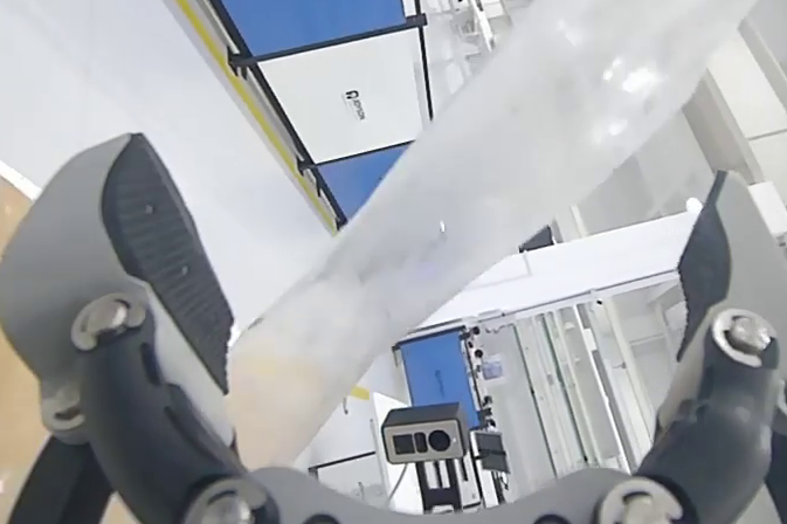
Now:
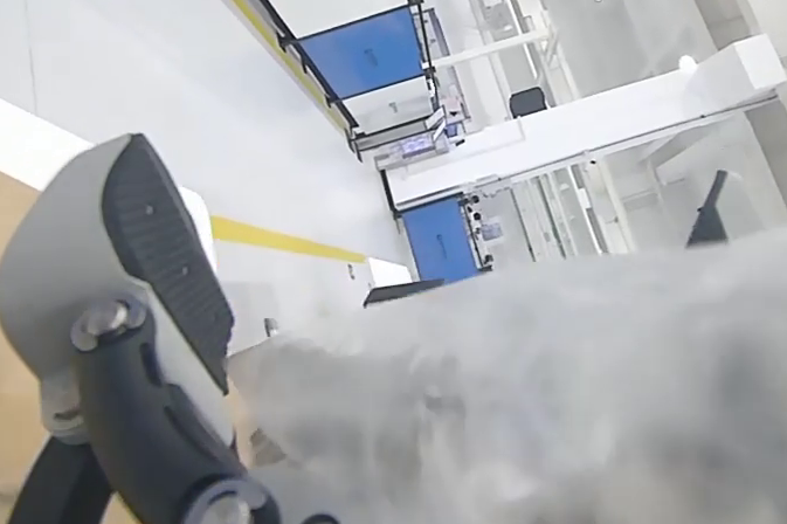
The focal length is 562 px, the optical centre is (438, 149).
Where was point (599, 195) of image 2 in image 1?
[605, 337]
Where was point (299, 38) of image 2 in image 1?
[318, 163]
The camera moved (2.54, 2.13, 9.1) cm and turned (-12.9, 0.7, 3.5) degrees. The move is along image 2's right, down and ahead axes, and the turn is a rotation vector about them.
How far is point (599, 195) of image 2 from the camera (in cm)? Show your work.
Same point in image 1: (605, 337)
Lens distortion: small
Without the rotation = (605, 337) rotated by (12.9, -0.7, -3.5) degrees = (597, 194)
Parallax in x = 597 - 599 = -2 px, too small to triangulate
Depth: about 893.4 cm
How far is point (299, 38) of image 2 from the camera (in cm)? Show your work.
Same point in image 1: (318, 163)
Lens distortion: small
Without the rotation = (318, 163) rotated by (12.9, -0.7, -3.5) degrees = (306, 43)
Parallax in x = 306 - 299 = 7 px, too small to triangulate
Depth: about 421.9 cm
